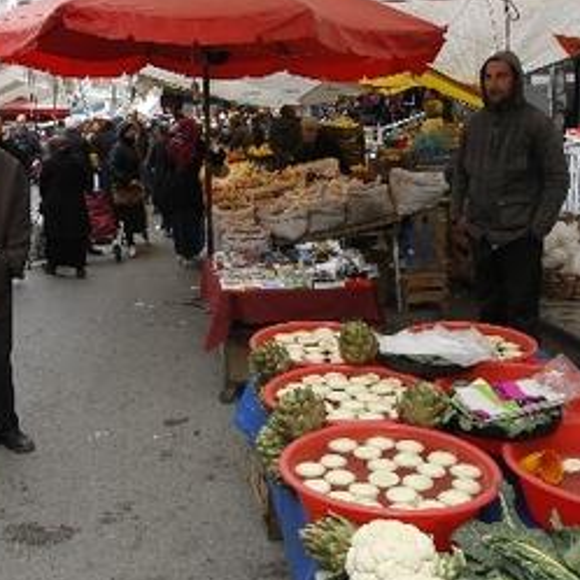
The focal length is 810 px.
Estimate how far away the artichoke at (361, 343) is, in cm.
364.3
